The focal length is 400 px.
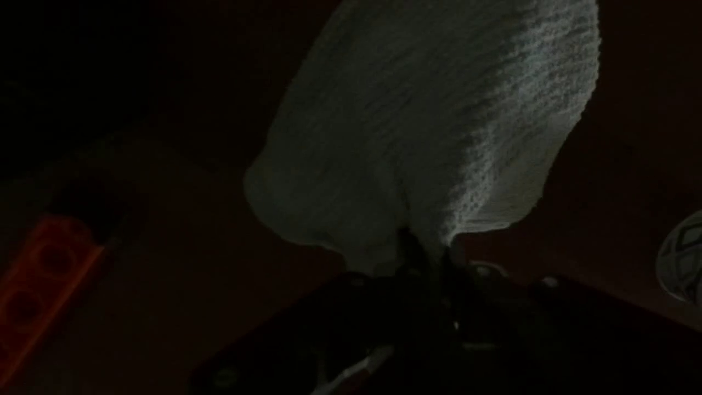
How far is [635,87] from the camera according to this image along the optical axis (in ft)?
0.730

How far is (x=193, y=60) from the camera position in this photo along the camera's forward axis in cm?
22.5

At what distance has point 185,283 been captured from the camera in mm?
291

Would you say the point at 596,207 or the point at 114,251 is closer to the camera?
the point at 596,207

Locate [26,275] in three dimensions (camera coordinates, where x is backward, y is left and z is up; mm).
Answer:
(-262, 213, -50)

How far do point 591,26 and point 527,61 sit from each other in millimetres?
29

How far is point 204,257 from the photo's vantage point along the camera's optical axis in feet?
0.924

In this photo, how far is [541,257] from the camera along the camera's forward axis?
270mm

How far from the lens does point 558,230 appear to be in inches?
10.29

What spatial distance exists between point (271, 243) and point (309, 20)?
142 mm

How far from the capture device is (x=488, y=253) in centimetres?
27.1

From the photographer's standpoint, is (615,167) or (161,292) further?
(161,292)

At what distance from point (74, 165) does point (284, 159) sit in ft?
0.535

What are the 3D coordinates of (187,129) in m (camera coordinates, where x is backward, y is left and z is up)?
(-0.243, 0.099, 0.042)

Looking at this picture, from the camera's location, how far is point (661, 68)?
0.218 metres

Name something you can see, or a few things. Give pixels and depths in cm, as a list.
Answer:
- red block [46, 280]: 26.3 cm

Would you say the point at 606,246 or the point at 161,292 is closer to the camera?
the point at 606,246

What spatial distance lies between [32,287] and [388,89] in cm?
26.9
